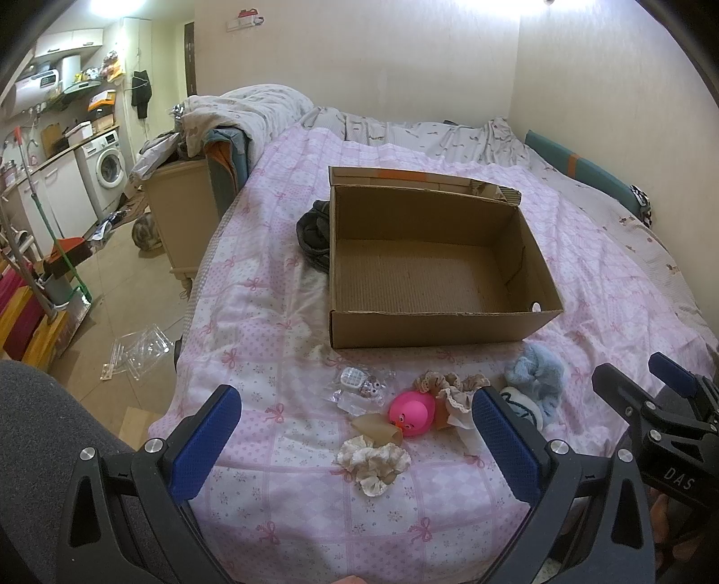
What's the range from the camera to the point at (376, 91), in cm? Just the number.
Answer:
133.2
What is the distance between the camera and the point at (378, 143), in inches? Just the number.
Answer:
37.3
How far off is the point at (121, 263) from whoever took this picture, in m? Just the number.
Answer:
1.240
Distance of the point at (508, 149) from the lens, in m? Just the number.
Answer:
1.226
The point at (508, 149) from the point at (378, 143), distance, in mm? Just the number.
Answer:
870
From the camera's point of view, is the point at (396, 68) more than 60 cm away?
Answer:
Yes
